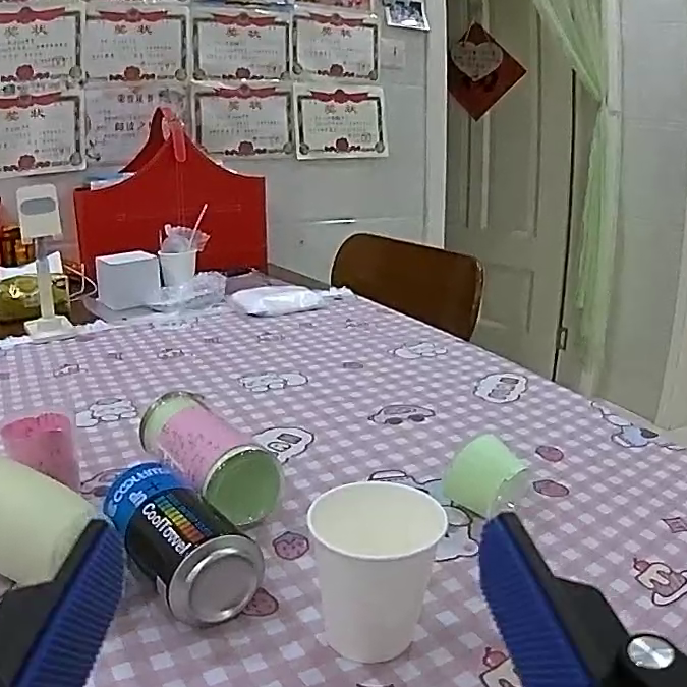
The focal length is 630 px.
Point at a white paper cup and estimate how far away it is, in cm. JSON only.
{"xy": [375, 531], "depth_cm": 34.0}
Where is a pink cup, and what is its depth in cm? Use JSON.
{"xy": [36, 440], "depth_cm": 45.7}
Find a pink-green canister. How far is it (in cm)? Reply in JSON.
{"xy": [228, 467], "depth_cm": 43.9}
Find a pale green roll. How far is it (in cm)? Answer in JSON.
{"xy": [13, 518], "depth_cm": 35.7}
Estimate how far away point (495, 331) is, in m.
2.682
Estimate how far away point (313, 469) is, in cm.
54.9
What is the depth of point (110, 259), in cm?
109.7
